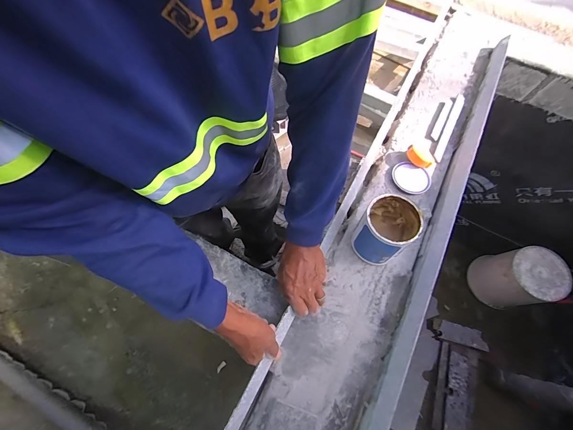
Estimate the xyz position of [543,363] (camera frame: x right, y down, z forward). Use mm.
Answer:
(1452, 841, 1554)

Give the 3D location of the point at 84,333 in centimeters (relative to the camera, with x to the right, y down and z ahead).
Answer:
(-109.3, 63.9, 148.4)

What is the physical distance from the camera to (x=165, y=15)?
0.19 metres

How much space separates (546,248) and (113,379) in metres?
2.35

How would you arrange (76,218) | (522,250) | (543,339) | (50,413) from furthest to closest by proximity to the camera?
(543,339)
(522,250)
(50,413)
(76,218)

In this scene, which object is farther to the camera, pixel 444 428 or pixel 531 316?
pixel 531 316

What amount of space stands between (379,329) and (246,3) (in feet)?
1.76

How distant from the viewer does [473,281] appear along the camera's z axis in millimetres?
1661

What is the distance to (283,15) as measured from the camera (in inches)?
8.95

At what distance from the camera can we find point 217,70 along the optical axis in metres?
0.23

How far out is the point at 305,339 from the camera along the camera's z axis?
518 mm

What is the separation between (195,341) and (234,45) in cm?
160.7

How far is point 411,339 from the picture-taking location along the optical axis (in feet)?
1.58

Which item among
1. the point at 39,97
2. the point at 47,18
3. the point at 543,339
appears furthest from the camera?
the point at 543,339

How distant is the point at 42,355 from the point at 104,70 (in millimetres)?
1887

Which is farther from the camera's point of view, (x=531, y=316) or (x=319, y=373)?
(x=531, y=316)

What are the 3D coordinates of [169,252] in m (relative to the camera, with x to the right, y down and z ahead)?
(-0.137, 0.044, 0.322)

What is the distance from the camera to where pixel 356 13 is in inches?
9.27

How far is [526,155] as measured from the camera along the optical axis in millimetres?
1124

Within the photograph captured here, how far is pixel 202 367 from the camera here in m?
1.46

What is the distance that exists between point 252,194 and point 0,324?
6.026 feet

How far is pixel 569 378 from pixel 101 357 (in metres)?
2.46

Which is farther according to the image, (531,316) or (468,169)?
(531,316)
